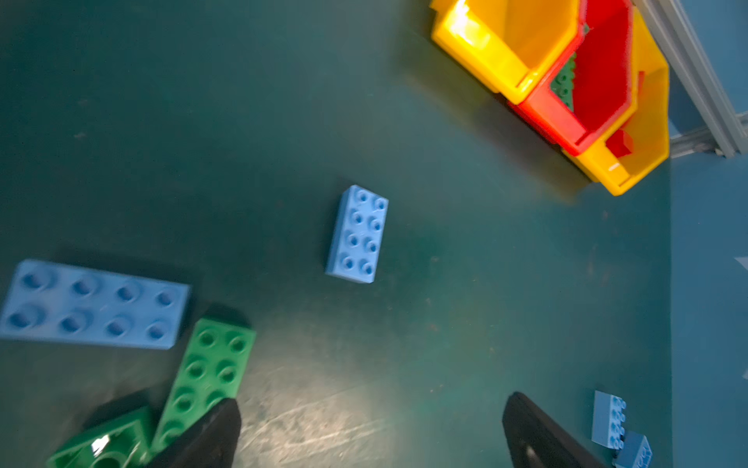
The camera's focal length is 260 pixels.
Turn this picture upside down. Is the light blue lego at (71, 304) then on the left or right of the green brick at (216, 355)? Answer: Right
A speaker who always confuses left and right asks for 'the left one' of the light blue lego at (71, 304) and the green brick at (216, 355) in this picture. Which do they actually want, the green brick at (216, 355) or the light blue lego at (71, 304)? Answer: The green brick
